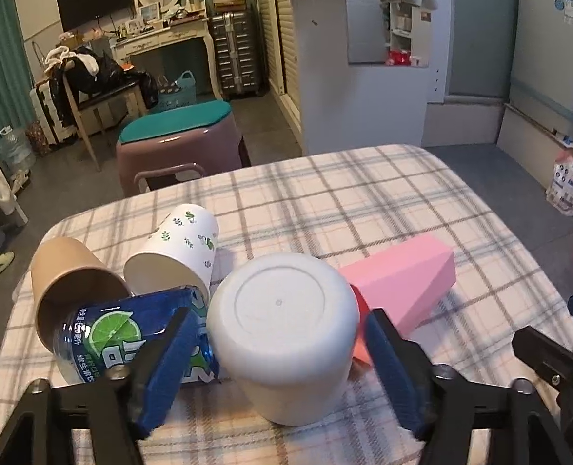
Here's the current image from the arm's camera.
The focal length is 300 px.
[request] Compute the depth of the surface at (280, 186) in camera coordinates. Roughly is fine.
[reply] 36 cm.
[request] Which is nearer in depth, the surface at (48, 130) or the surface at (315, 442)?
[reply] The surface at (315, 442).
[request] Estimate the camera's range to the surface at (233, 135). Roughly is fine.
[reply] 72 cm.
